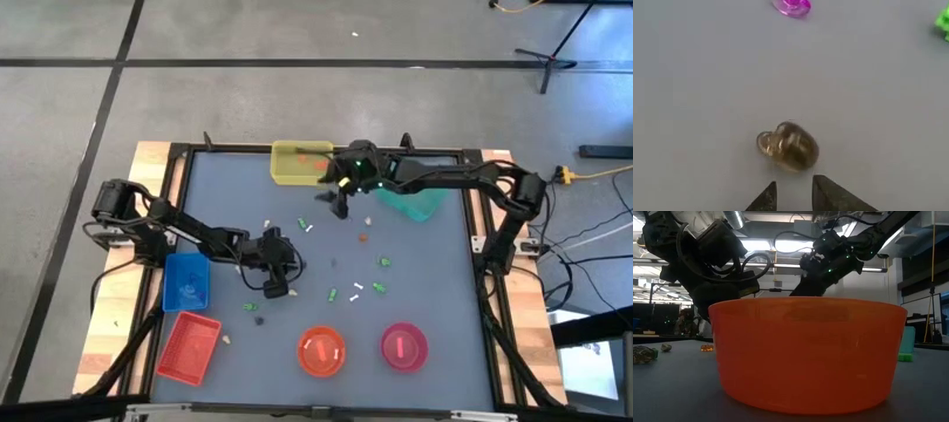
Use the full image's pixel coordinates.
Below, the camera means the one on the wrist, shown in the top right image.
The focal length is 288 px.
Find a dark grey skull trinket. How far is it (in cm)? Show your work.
Pixel: (790, 147)
Edge pixels: (776, 163), (802, 128)
Apparent size = sqrt((802 - 776)**2 + (163 - 128)**2) = 44 px
Real size ~ 1.7 cm
Depth = focal length * real size / apparent size = 288 * 1.7 / 44 = 11.1 cm
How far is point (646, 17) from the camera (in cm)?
15.2
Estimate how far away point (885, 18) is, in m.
0.156
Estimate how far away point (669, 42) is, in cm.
14.5
